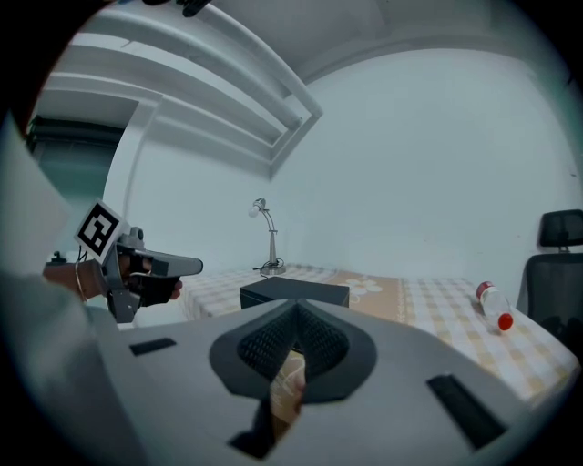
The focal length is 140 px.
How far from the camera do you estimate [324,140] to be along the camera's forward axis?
0.849m

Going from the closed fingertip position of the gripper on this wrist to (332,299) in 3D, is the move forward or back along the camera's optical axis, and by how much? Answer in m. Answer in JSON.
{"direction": "forward", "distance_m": 0.114}

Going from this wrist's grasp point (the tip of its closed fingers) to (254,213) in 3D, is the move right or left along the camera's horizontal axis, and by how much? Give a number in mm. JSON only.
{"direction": "left", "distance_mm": 183}

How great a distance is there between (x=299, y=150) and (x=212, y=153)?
629 millimetres

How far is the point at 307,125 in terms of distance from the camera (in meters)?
0.941

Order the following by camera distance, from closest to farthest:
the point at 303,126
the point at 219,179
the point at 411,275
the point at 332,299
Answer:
the point at 332,299, the point at 411,275, the point at 219,179, the point at 303,126

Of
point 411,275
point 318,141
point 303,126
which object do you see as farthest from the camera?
point 303,126

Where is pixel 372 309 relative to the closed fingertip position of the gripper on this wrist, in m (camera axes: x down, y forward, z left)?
(0.165, 0.216, -0.220)

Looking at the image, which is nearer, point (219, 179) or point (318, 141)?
point (219, 179)

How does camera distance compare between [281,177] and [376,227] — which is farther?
[281,177]

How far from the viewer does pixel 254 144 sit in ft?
3.399

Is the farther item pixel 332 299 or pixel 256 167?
pixel 256 167

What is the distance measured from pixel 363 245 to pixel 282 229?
58.9 cm

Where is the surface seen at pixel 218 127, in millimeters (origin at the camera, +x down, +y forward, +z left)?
(-748, 772, 556)

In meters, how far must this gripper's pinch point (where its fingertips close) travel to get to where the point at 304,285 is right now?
0.201

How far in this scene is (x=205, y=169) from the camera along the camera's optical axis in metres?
0.724

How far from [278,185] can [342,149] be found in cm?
56.1

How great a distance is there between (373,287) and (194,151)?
1.193 metres

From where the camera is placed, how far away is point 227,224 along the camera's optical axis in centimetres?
83.8

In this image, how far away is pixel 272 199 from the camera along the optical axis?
112.5cm

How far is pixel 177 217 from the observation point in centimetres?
60.0

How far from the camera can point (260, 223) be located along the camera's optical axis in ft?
3.465

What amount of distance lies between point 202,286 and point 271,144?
128.1cm

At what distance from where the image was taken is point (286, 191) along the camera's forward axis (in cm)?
103.6

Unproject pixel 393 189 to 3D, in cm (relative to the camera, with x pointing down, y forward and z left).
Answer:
(-21.5, 60.0, -50.5)

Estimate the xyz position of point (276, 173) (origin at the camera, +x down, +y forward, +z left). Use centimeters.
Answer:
(-50.1, 111.9, 16.2)

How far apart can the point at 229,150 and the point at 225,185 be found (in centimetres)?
27.6
